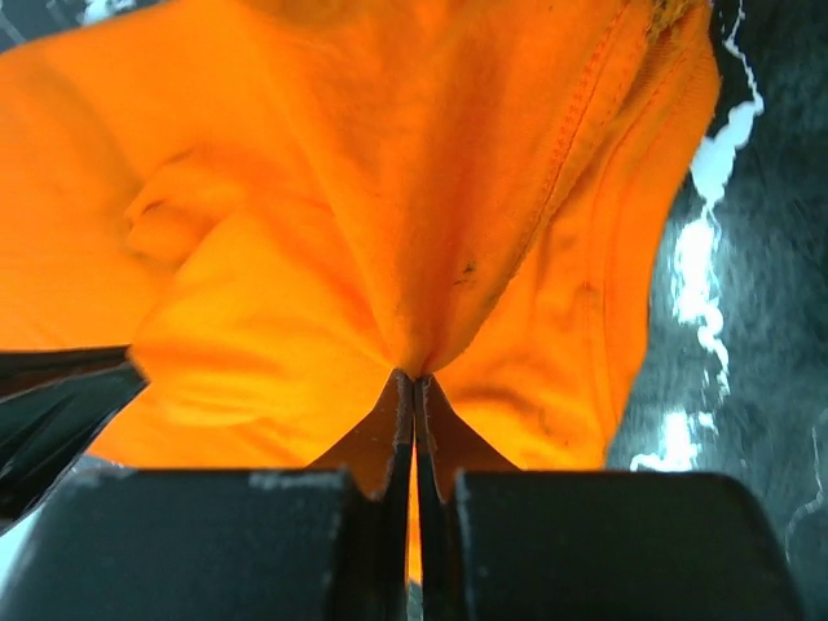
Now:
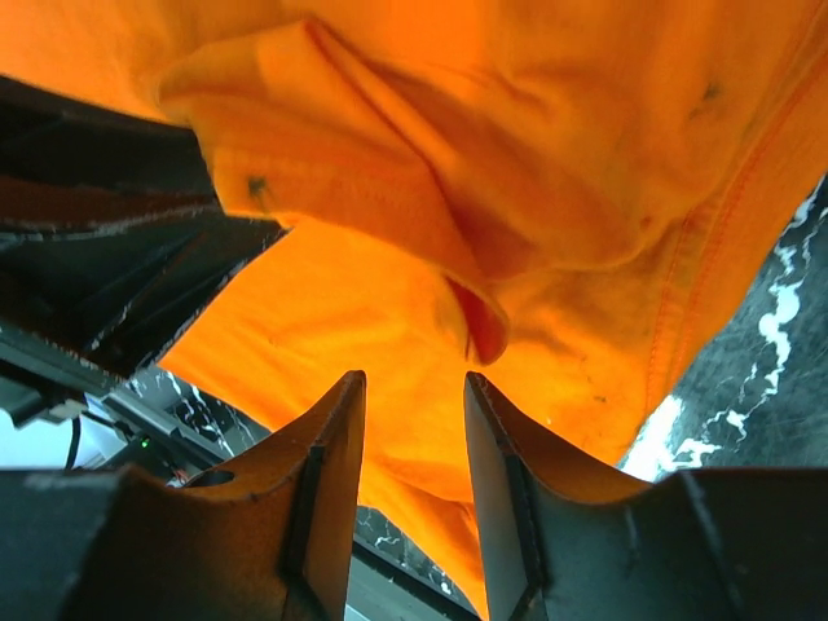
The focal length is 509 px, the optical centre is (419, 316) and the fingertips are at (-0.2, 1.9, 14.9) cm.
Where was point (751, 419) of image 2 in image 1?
[717, 417]
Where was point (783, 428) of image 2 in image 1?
[744, 419]
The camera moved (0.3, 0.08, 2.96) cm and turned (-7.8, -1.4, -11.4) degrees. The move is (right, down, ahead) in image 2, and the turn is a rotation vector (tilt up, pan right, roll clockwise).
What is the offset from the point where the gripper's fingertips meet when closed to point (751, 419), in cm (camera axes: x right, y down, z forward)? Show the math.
Match in image 1: (717, 417)
Lens distortion: small
Without the rotation = (717, 417) rotated by (7.8, 1.4, 11.4) degrees = (707, 405)
Shift in x = 707 − 751 = -44 px
Pixels from centre = 707 − 419 = 288 px
Depth = (focal length × move right − pixels from centre × move ahead) / shift = (509 × 0.3 − 288 × 2.96) / (-44) = (152.7 − 852.48) / (-44) = -699.78 / (-44) = 15.9 cm
Right of the camera ≈ 10.5 cm
Down from the camera ≈ 3.3 cm
From the fingertips = (right, down, depth) − fingertips = (10.5, 3.3, 15.9) − (-0.2, 1.9, 14.9) = (10.7, 1.4, 1.0) cm
If I closed now, would that point be between the fingertips? no
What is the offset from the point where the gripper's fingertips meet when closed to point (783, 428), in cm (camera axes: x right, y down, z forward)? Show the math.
Match in image 1: (744, 419)
Lens distortion: small
Without the rotation = (744, 419) rotated by (7.8, 1.4, 11.4) degrees = (733, 412)
Shift in x = 733 − 783 = -50 px
Pixels from centre = 733 − 419 = 314 px
Depth = (focal length × move right − pixels from centre × move ahead) / shift = (509 × 0.3 − 314 × 2.96) / (-50) = (152.7 − 929.44) / (-50) = -776.74 / (-50) = 15.5 cm
Right of the camera ≈ 11.3 cm
Down from the camera ≈ 3.5 cm
From the fingertips = (right, down, depth) − fingertips = (11.3, 3.5, 15.5) − (-0.2, 1.9, 14.9) = (11.5, 1.6, 0.6) cm
If I closed now, would that point be between the fingertips? no
